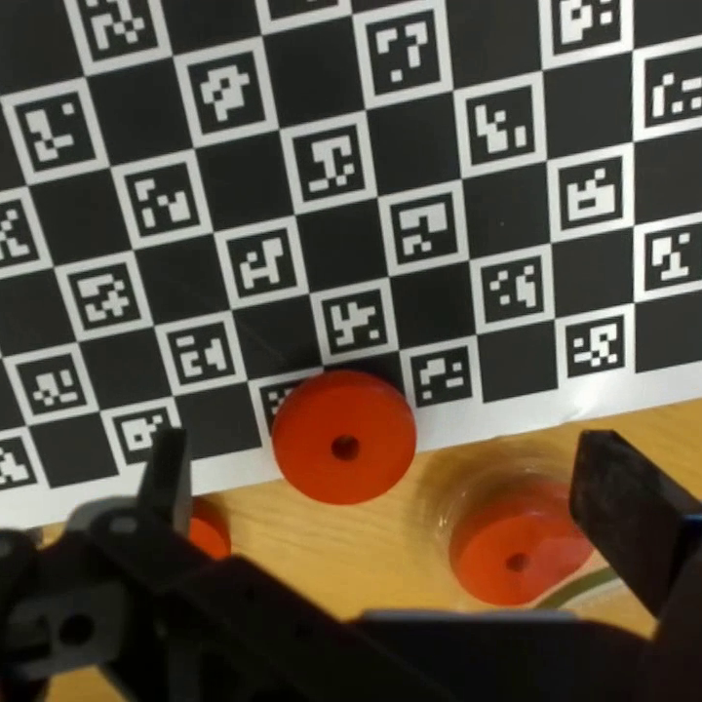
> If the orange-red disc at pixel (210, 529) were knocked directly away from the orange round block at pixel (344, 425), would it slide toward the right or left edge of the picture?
left
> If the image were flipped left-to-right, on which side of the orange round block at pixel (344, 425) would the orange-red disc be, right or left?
right
